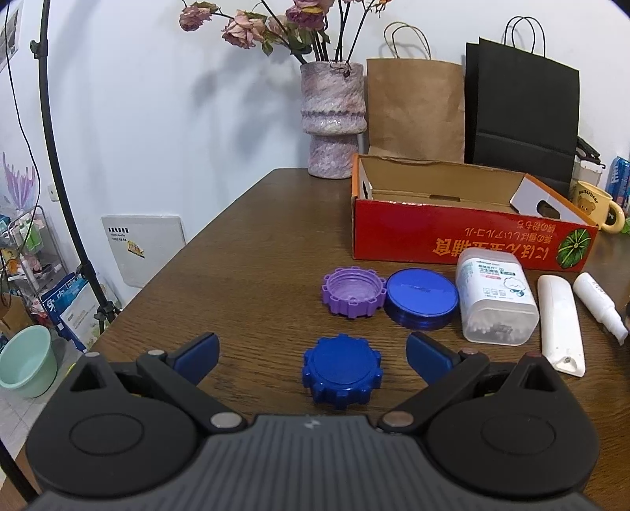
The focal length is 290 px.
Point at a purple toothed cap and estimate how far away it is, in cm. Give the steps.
Position in the image: (353, 290)
Edge pixels: (322, 292), (385, 292)
Span in pixels = 385 - 322 = 63 px
True span: about 5.3 cm
Distance from the camera = focal length * true span / span in pixels = 290 * 5.3 / 63 = 24.4 cm
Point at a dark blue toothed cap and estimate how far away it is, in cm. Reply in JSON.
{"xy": [341, 373], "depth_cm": 17.5}
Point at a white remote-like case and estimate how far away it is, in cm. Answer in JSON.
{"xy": [560, 322], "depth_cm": 19.1}
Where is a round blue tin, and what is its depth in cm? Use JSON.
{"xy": [421, 297], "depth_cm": 23.2}
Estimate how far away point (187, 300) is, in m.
0.269
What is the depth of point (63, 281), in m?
1.115
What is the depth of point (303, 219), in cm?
41.8
